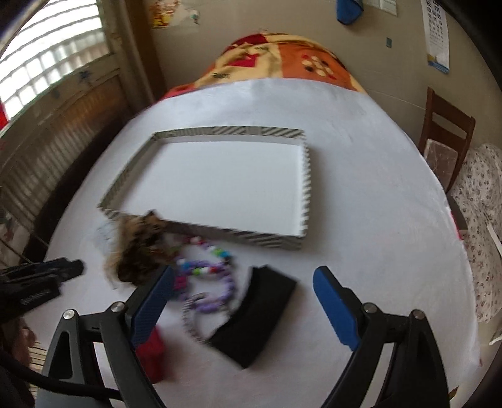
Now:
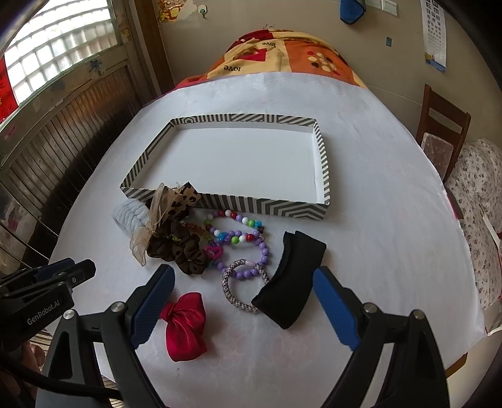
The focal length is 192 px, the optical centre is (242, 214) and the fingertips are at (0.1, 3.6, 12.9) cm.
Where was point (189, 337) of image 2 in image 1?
[148, 365]
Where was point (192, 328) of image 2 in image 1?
[151, 356]
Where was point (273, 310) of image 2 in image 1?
[232, 347]
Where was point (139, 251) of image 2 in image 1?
[111, 275]
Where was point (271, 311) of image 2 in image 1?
[230, 348]
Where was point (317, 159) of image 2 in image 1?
[300, 177]
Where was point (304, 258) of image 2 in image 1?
[268, 298]
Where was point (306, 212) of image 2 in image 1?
[278, 243]
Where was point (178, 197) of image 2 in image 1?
[140, 226]
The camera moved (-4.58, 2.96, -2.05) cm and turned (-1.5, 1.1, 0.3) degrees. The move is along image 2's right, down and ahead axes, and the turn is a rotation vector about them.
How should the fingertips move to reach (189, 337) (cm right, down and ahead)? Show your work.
Match in image 1: (148, 365)
Lens distortion: too large to triangulate
Depth ~ 16.1 cm
Right of the camera ~ -5.4 cm
Down from the camera ~ 12.5 cm
From the fingertips = (right, down, depth) - fingertips = (-5.4, 12.5, 16.1) - (0.1, 3.6, 12.9) = (-5.5, 8.9, 3.2) cm
Would closing now pinch that exact spot? no
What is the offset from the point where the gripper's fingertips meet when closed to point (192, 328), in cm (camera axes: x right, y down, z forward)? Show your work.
Match in image 1: (151, 356)
Lens distortion: too large to triangulate
Depth ~ 16.9 cm
Right of the camera ~ -5.2 cm
Down from the camera ~ 11.8 cm
From the fingertips = (right, down, depth) - fingertips = (-5.2, 11.8, 16.9) - (0.1, 3.6, 12.9) = (-5.3, 8.2, 4.0) cm
Would closing now pinch that exact spot? no
